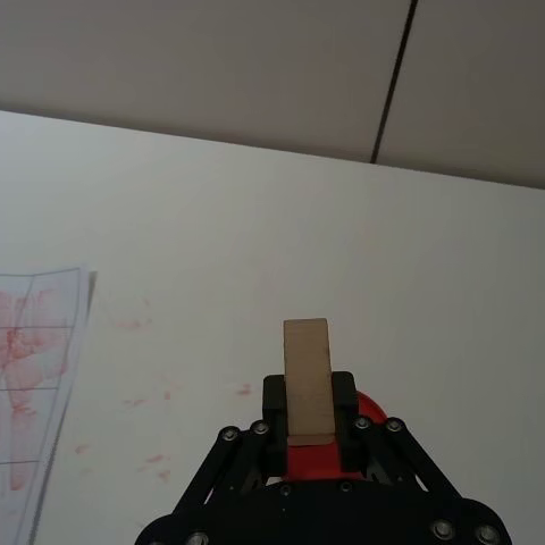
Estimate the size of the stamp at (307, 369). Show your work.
Physical size ≈ 4.7 cm
Opposite edges: (304, 319), (312, 445)
Apparent size = sqrt((312 - 304)^2 + (445 - 319)^2) = 126 px
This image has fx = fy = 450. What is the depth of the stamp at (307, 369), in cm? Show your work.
Depth = focal length * physical size / apparent size = 450 * 4.7 / 126 = 16.8 cm
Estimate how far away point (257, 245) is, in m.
0.302
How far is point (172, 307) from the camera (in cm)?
27.7
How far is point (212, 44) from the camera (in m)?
0.316
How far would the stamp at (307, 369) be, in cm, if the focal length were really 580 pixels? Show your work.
Depth = focal length * physical size / apparent size = 580 * 4.7 / 126 = 21.6 cm
